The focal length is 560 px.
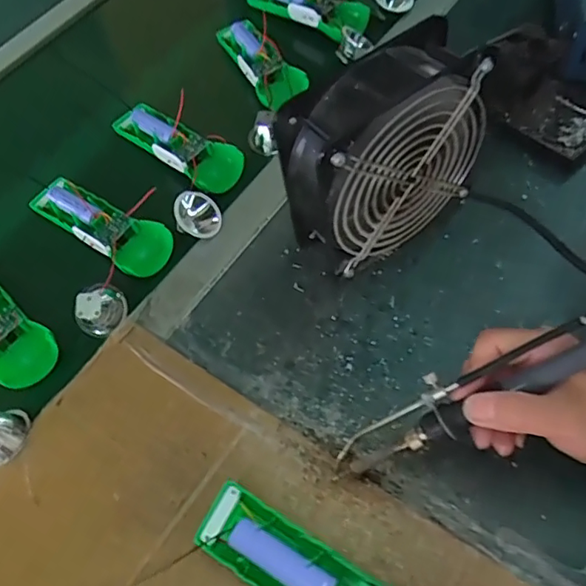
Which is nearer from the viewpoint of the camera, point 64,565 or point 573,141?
point 64,565

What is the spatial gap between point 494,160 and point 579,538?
0.29 meters

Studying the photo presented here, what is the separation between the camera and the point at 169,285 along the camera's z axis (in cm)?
45.5

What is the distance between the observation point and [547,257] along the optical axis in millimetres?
428

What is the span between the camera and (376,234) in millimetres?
413

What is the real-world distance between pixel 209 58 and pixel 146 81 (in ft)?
0.48

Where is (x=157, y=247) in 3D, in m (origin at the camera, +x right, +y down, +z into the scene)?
(-0.113, -0.038, 0.464)

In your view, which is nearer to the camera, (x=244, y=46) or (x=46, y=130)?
(x=244, y=46)

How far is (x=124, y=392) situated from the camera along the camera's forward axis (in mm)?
403

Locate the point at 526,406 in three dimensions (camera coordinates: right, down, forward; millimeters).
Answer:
(127, 62, 304)

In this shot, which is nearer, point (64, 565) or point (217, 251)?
point (64, 565)

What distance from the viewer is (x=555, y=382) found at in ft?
1.02

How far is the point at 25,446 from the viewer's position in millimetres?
389

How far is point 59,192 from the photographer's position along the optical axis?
475mm

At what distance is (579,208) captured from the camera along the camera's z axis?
0.45 metres

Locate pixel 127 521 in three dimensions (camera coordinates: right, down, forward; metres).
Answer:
(-0.106, 0.147, 0.359)

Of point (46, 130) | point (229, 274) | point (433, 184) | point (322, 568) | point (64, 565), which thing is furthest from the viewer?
point (46, 130)

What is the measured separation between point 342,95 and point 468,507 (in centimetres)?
26.7

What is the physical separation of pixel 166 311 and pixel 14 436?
0.454 ft

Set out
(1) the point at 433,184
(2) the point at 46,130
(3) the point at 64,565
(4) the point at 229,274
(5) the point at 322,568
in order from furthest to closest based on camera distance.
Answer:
(2) the point at 46,130, (4) the point at 229,274, (1) the point at 433,184, (3) the point at 64,565, (5) the point at 322,568

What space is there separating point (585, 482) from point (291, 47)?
0.48 m

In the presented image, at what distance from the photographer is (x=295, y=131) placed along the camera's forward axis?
0.34 meters

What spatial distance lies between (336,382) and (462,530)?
0.12 metres
